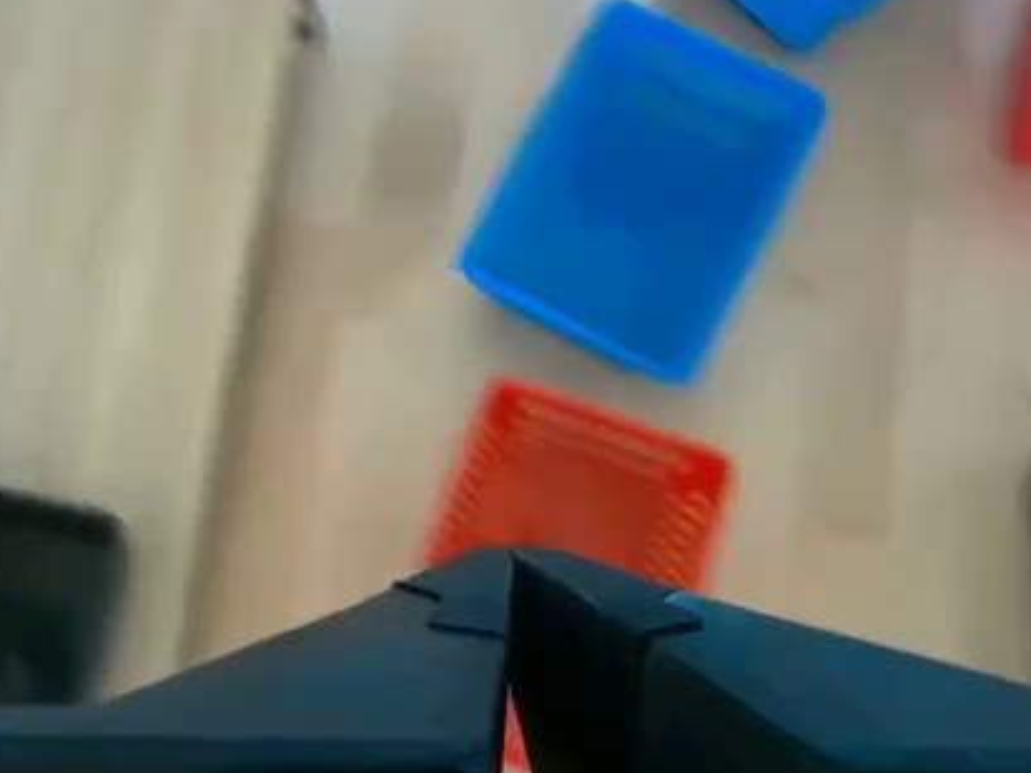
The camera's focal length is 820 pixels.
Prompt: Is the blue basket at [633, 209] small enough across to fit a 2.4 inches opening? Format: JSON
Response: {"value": false}

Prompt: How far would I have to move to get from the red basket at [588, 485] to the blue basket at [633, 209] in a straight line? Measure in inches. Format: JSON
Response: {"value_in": 5.9}

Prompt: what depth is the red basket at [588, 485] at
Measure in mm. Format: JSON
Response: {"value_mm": 409}

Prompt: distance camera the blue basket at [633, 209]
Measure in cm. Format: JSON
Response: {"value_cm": 43.0}

